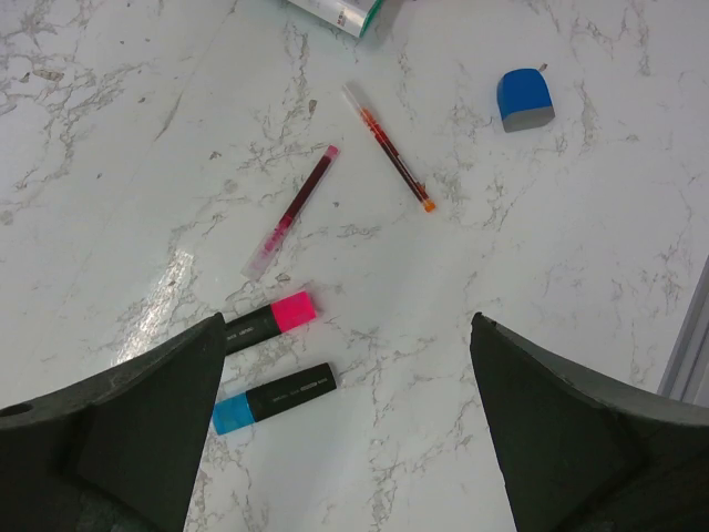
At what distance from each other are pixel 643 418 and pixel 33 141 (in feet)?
1.561

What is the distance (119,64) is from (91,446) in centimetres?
42.4

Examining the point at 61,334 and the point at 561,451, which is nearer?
the point at 561,451

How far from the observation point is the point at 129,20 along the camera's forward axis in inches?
15.74

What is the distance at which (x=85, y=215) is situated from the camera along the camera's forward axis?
37.8cm

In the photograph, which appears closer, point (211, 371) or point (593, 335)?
point (211, 371)

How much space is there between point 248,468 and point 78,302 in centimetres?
20.4

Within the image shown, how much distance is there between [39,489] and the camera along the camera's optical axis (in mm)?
62

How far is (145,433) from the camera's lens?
0.301 ft

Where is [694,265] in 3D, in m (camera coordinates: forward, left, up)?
(0.411, -0.328, 0.001)

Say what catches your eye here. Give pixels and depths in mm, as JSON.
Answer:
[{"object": "thin red pen", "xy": [387, 143], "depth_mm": 396}, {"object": "dark red pen", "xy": [290, 210], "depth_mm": 384}, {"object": "blue-ended highlighter", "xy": [277, 396], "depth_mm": 359}, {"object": "pink-ended highlighter", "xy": [271, 317], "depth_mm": 364}]

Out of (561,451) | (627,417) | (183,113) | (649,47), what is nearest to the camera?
(627,417)

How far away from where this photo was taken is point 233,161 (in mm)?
392

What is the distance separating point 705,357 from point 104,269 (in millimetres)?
558

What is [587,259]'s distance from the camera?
405mm

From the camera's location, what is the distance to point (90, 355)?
1.201 ft

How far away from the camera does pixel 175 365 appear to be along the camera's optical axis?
107 mm

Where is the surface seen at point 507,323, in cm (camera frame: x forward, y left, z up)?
(39.3, -14.1, -5.1)
